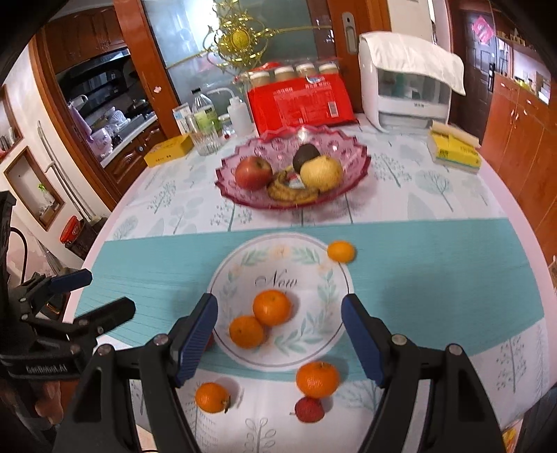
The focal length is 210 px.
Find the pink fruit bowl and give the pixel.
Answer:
(292, 174)

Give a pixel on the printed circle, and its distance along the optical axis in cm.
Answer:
(306, 334), 23.6 cm

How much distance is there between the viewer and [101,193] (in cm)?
100.7

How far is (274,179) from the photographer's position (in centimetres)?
37.4

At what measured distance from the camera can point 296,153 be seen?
39.3 cm

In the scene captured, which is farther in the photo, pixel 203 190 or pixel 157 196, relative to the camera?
pixel 157 196

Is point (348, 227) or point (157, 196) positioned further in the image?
point (157, 196)

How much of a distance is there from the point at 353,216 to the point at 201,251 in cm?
26.4

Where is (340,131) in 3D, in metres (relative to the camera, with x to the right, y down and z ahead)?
(0.127, -0.224, 0.387)

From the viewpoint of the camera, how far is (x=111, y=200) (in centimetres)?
106.9

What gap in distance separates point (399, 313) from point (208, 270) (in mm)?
283

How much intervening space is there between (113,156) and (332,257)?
1603mm

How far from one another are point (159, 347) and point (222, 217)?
1.119 ft

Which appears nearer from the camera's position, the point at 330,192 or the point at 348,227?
the point at 330,192

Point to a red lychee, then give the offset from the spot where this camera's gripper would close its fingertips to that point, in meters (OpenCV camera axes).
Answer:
[309,409], offset (0.029, 0.131, 0.030)

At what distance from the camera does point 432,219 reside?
11.63 inches

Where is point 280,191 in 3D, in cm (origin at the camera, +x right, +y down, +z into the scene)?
(0.1, -7.8, 33.8)

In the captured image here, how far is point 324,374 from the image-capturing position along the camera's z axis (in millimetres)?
172

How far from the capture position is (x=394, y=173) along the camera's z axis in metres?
0.382

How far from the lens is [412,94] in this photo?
14.89 inches
